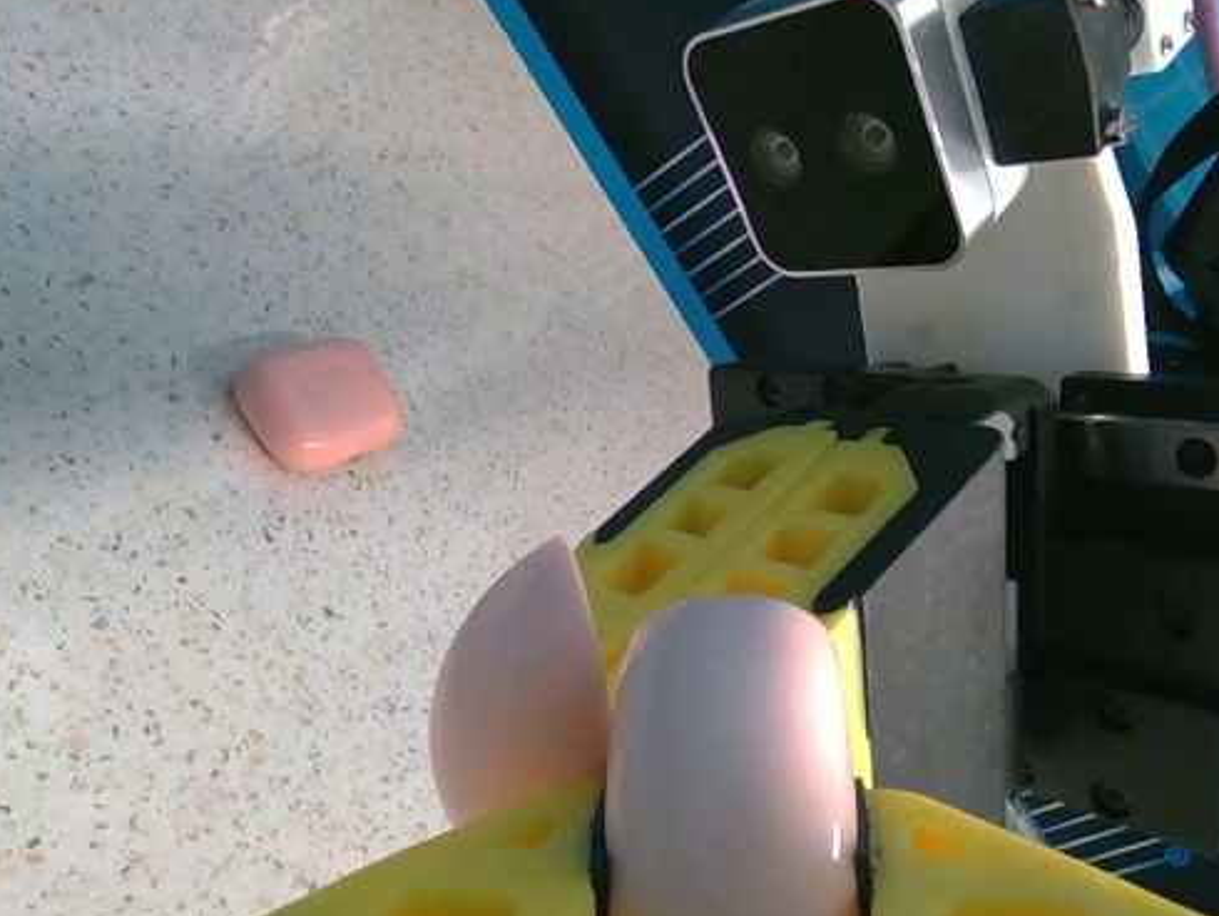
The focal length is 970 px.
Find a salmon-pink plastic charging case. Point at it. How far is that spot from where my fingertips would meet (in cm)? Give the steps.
Where the fingertips would meet: pixel (739, 845), depth ≈ 9.3 cm
Salmon-pink plastic charging case: pixel (319, 404), depth ≈ 33.0 cm
Ahead = object depth − fingertip depth = 33.0 − 9.3 = 23.7 cm
Right of the fingertips ≈ -14.0 cm
Down from the fingertips ≈ -6.3 cm
Total distance = √(ahead² + right² + down²) = √(23.7² + (-14.0)² + (-6.3)²) = 28.2 cm
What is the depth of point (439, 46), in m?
0.56
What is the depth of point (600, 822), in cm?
8.0
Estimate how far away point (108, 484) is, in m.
0.28
